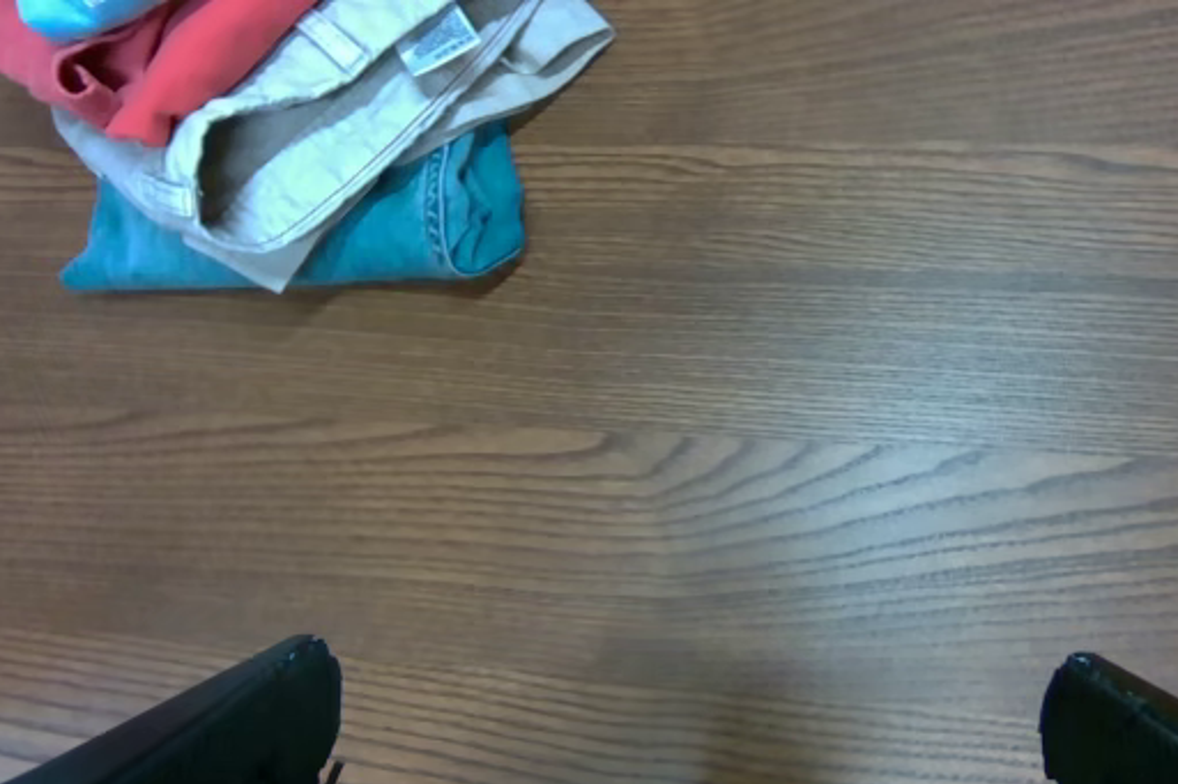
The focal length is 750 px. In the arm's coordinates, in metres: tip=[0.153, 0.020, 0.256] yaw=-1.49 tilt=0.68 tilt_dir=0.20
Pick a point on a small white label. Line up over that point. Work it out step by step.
Small white label: at (447, 37)
Going straight down, the gripper lands at: (746, 610)
Error right in the image ≈ -0.137 m
Error up in the image ≈ 0.262 m
Image right, in the arm's axes = (cos(yaw), sin(yaw)) = (cos(-1.49), sin(-1.49)) = (0.081, -0.997)
Image up, in the arm's axes = (-sin(yaw), cos(yaw)) = (0.997, 0.081)
Move = error right × image right + error up × image up = -0.137 × (0.081, -0.997) + 0.262 × (0.997, 0.081) = (0.250, 0.158) m
New position = tip + move = (0.153, 0.020) + (0.250, 0.158) = (0.403, 0.178) m
Length of the move = √(0.250² + 0.158²) = 0.296 m
Lined up already (within 0.02 m)? 0.296 ≥ 0.02, so no
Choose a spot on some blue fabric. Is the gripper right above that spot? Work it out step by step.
Blue fabric: at (435, 228)
Going straight down, the gripper lands at: (746, 610)
Error right in the image ≈ -0.151 m
Error up in the image ≈ 0.182 m
Image right, in the arm's axes = (cos(yaw), sin(yaw)) = (cos(-1.49), sin(-1.49)) = (0.081, -0.997)
Image up, in the arm's axes = (-sin(yaw), cos(yaw)) = (0.997, 0.081)
Move = error right × image right + error up × image up = -0.151 × (0.081, -0.997) + 0.182 × (0.997, 0.081) = (0.169, 0.165) m
New position = tip + move = (0.153, 0.020) + (0.169, 0.165) = (0.322, 0.185) m
Length of the move = √(0.169² + 0.165²) = 0.236 m
Lined up (within 0.02 m)? 0.236 ≥ 0.02, so no
